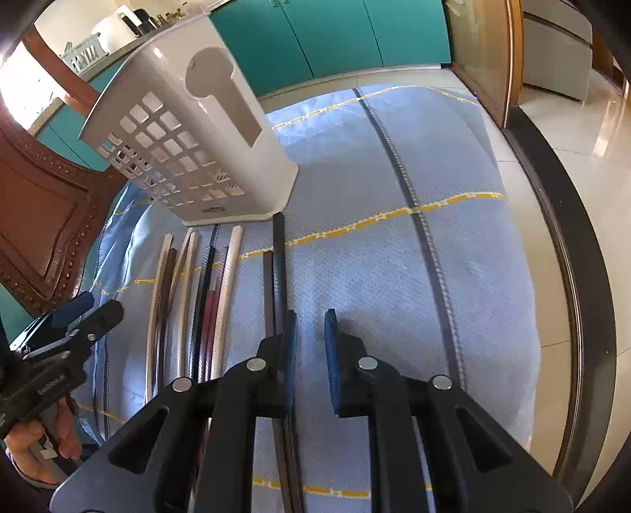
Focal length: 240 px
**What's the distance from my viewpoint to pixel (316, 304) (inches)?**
Somewhere near 5.6 inches.

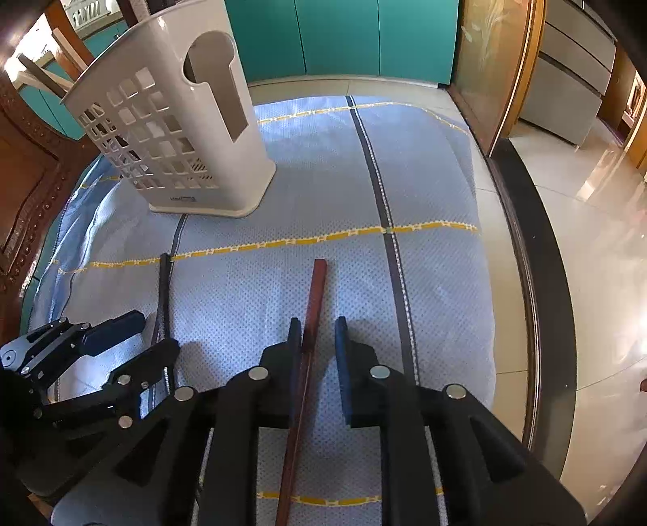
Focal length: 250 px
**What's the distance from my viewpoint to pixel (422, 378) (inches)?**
Somewhere near 4.3 inches.

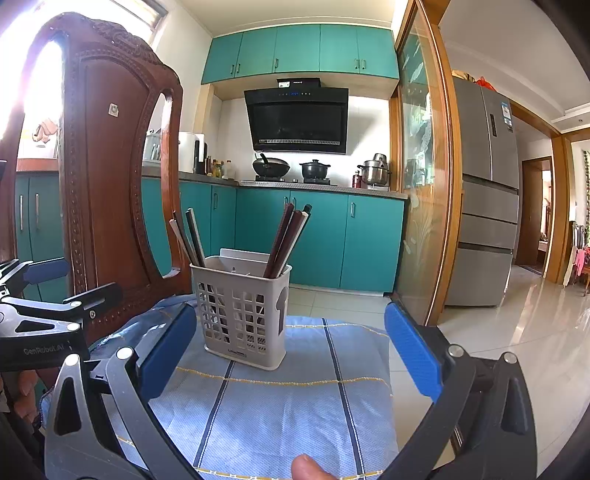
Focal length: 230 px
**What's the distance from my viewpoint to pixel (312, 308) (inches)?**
Somewhere near 56.5 inches.

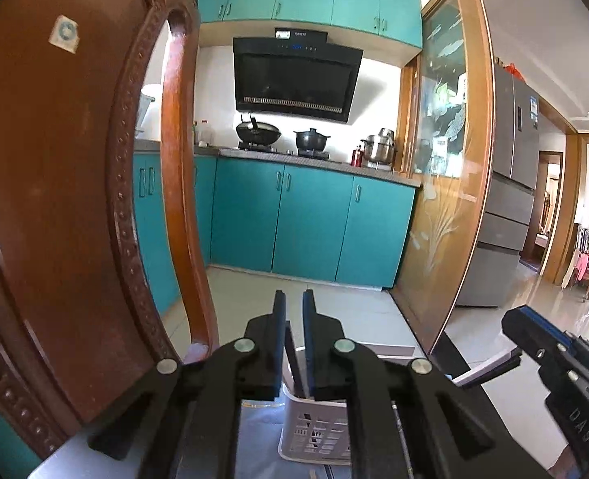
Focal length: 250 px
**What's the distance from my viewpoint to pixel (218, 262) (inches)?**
Somewhere near 64.2 inches.

